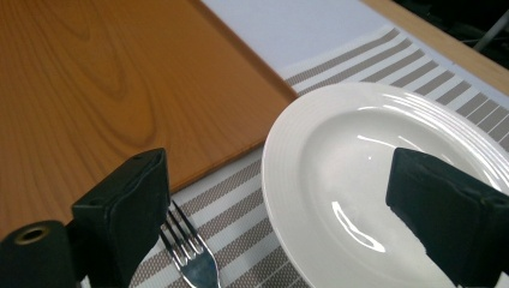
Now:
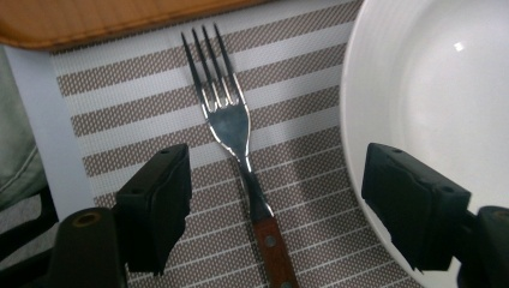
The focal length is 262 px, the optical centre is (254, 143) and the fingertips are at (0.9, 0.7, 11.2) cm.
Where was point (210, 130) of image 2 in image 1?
[186, 281]
